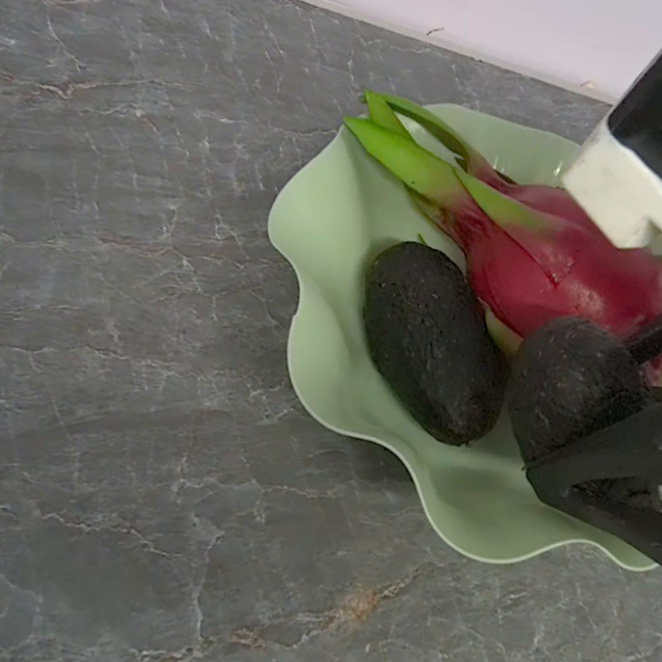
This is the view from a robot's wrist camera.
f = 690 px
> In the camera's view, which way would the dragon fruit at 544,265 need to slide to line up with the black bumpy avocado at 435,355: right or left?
Left.
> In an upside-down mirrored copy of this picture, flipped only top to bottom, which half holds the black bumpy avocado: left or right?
Right.
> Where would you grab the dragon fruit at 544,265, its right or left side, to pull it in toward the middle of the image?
Left.
